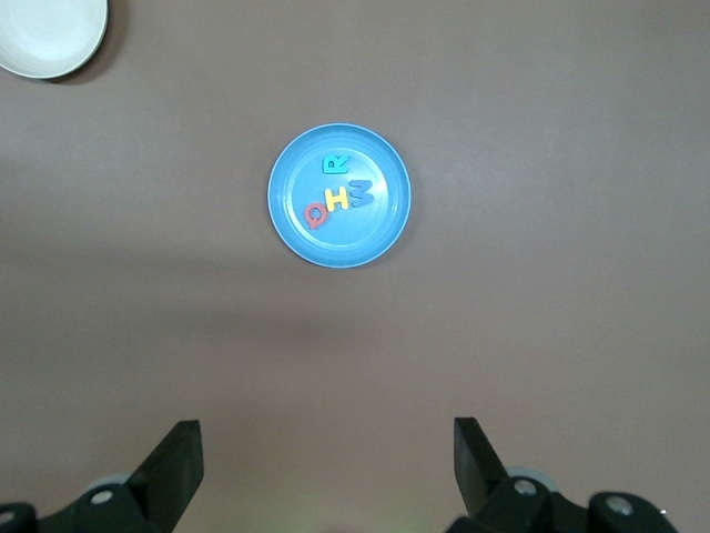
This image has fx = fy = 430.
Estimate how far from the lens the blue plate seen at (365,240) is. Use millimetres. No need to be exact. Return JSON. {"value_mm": 616}
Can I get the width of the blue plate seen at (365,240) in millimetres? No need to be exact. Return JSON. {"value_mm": 200}
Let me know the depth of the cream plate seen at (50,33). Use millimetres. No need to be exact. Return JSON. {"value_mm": 598}
